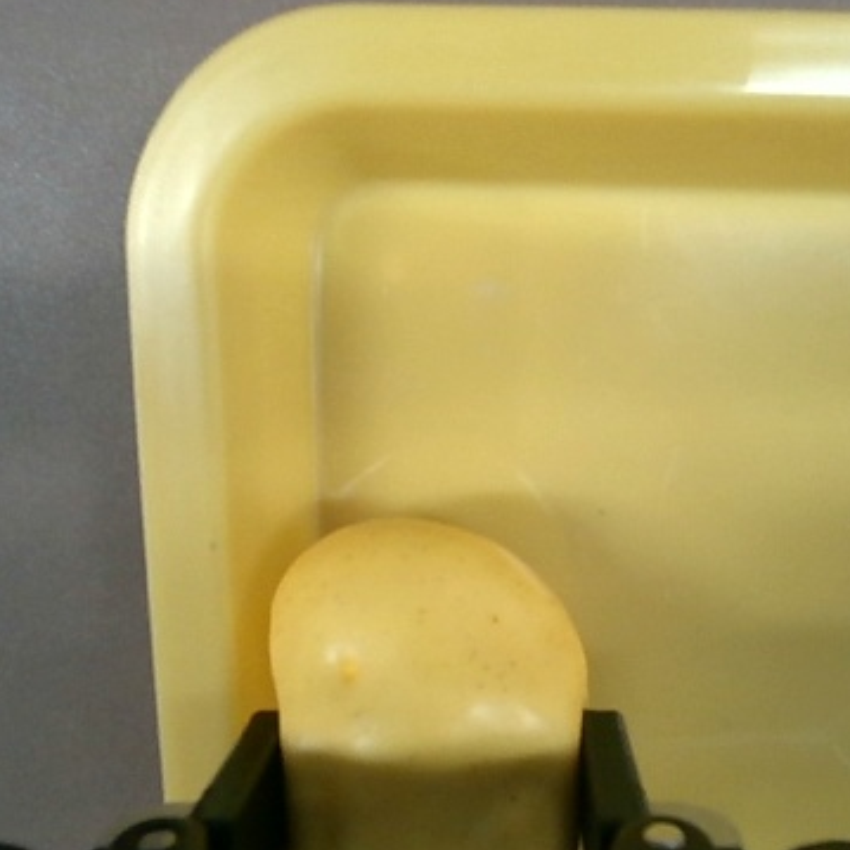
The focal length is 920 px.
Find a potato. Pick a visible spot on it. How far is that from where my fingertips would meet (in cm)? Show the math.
Where the fingertips would meet: at (437, 799), depth: about 16.4 cm
Potato: at (429, 666), depth: about 13.7 cm
Forward = object depth - fingertip depth = 13.7 - 16.4 = -2.7 cm
Right of the fingertips: about 0.1 cm
Down from the fingertips: about -3.0 cm
Straight-line distance = sqrt(forward^2 + right^2 + down^2) = sqrt((-2.7)^2 + 0.1^2 + (-3.0)^2) = 4.0 cm
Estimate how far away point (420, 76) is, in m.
0.15
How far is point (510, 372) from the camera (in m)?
0.18
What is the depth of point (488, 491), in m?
0.18
